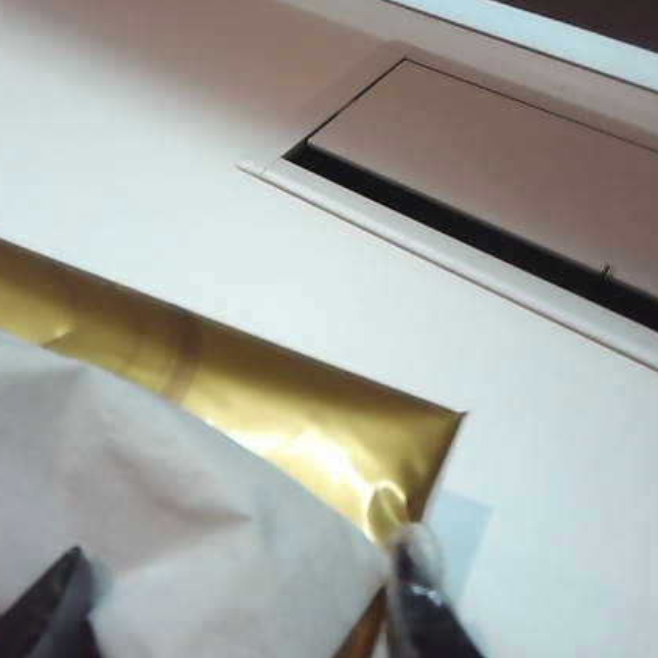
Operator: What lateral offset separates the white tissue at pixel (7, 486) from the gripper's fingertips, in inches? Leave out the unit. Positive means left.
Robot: 1.8
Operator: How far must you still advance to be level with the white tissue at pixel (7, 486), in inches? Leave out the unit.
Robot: 1.0
